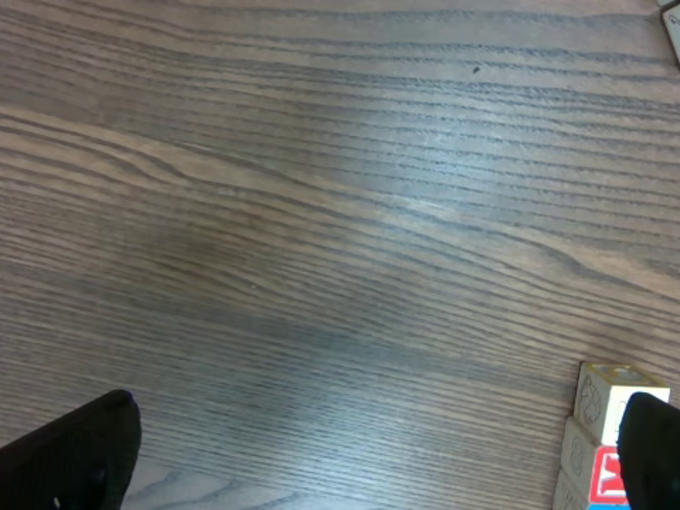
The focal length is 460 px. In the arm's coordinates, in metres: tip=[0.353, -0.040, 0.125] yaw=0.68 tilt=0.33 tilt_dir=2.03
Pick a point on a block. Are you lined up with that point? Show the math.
Block: at (612, 381)
Where the gripper would land: (350, 288)
Error right in the picture ≈ 0.124 m
Error up in the picture ≈ -0.040 m
Picture right, in the arm's axes = (cos(yaw), sin(yaw)) = (cos(0.68), sin(0.68)) = (0.778, 0.629)
Picture up, in the arm's axes = (-sin(yaw), cos(yaw)) = (-0.629, 0.778)
Move = error right × picture right + error up × picture up = 0.124 × (0.778, 0.629) + (-0.040) × (-0.629, 0.778) = (0.122, 0.047) m
Target = tip + move = (0.353, -0.040) + (0.122, 0.047) = (0.475, 0.007) m
Length of the move = √(0.122² + 0.047²) = 0.131 m
Lined up (within 0.02 m)? 0.131 ≥ 0.02, so no
